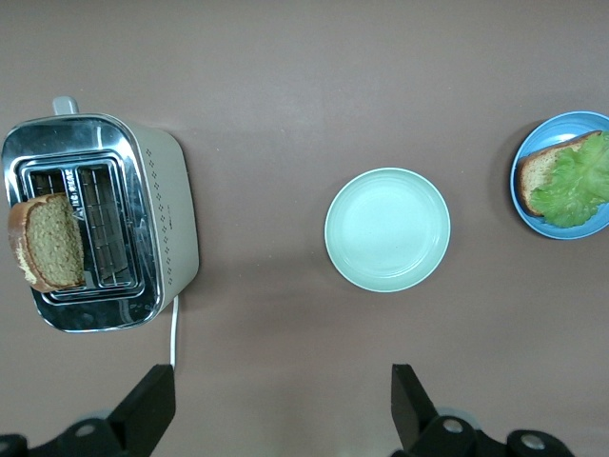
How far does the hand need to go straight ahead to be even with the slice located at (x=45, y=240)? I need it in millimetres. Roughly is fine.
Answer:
229 mm
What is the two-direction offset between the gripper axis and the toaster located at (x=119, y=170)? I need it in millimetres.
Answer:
left by 197 mm, up by 109 mm
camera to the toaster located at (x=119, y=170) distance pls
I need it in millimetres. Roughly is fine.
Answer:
403 mm
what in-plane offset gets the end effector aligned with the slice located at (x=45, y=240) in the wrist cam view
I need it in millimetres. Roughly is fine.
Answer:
left by 270 mm, up by 34 mm
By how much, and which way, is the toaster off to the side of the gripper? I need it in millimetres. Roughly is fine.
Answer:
left by 197 mm
